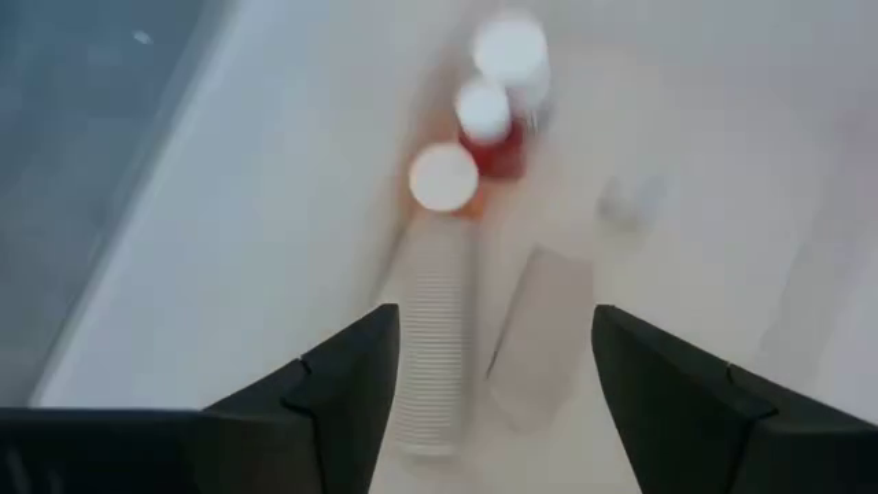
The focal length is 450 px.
Distance of the ribbed white roll located at (436, 330) from the lens? (in m) Digits only.
Answer: 0.310
Estimate the physical length of the beige roll located at (542, 336) from the picture. (in m) Digits only.
Answer: 0.129
Looking at the picture, what's the actual width of the beige roll located at (542, 336)? (in m) Digits only.
Answer: 0.057
Distance of the beige roll located at (542, 336) relative to the ribbed white roll located at (436, 330)? (in m) Digits only.
Answer: 0.077
What depth does the camera see the beige roll located at (542, 336) at? (in m) Digits only.
Answer: 0.321
